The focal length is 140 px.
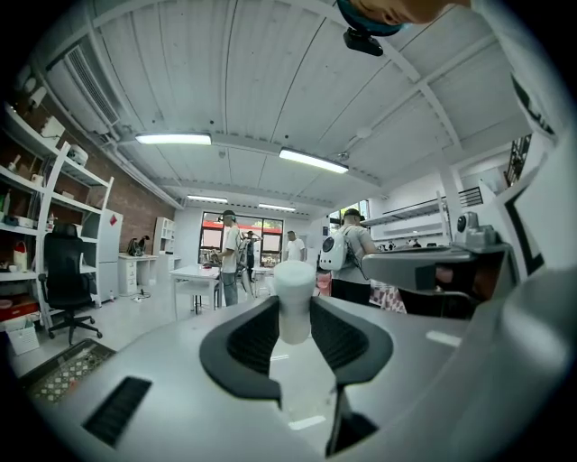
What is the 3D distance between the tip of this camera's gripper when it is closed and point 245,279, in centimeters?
191.4

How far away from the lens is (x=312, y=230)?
6.076 m

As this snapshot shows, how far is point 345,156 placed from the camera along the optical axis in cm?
187.5

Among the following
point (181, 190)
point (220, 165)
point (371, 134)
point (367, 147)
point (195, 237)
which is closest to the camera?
point (371, 134)

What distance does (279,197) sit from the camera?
4072 millimetres

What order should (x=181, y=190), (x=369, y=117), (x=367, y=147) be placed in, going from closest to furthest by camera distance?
(x=369, y=117) → (x=367, y=147) → (x=181, y=190)

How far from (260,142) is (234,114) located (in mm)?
597

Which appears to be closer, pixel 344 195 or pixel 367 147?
pixel 367 147

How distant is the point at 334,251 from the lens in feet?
4.284

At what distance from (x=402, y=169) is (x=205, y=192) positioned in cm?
544.2

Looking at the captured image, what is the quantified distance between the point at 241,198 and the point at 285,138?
3087mm

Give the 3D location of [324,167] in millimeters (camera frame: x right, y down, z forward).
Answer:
(516, -1031, 2074)

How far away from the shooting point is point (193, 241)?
4.614 meters

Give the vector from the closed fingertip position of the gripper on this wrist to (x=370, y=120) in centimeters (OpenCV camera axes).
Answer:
(106.4, -156.0, 130.0)

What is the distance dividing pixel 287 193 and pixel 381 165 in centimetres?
263.1

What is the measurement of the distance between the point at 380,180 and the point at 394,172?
1.349ft

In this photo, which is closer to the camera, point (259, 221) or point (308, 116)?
point (308, 116)

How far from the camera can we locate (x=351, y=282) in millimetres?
1317

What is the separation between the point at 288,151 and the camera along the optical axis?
1735 mm

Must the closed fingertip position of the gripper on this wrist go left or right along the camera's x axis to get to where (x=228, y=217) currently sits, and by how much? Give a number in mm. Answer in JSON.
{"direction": "left", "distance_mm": 909}

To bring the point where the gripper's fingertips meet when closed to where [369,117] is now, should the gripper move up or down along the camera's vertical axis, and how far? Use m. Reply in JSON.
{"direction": "up", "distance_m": 1.570}

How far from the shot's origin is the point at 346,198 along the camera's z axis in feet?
13.879

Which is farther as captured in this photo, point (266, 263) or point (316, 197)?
point (266, 263)

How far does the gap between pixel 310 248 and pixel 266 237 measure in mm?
1973

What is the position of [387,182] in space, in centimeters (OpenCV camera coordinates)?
(235.3, -119.5, 289.7)

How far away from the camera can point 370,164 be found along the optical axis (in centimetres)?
238.9

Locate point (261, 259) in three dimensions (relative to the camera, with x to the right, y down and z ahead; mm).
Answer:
(-1262, 1193, 5541)
